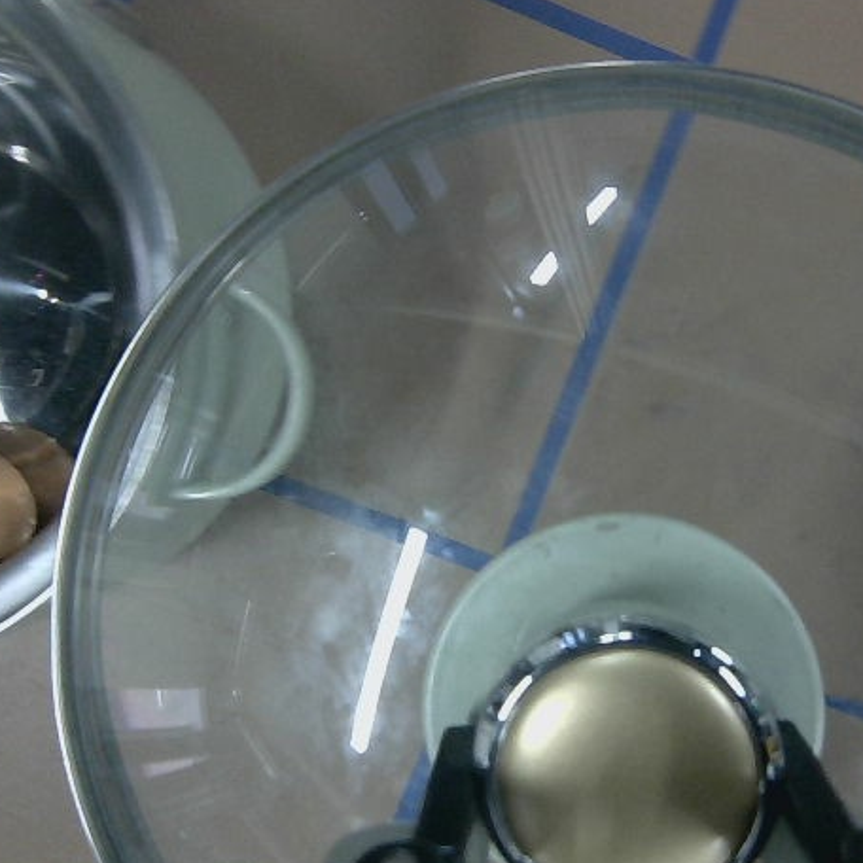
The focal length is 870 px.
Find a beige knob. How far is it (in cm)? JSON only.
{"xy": [625, 765], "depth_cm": 13.6}
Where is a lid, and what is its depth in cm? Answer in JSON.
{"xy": [712, 301], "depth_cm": 38.1}
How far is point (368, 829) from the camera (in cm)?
11.8
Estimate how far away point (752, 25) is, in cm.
38.5
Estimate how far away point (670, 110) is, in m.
0.191
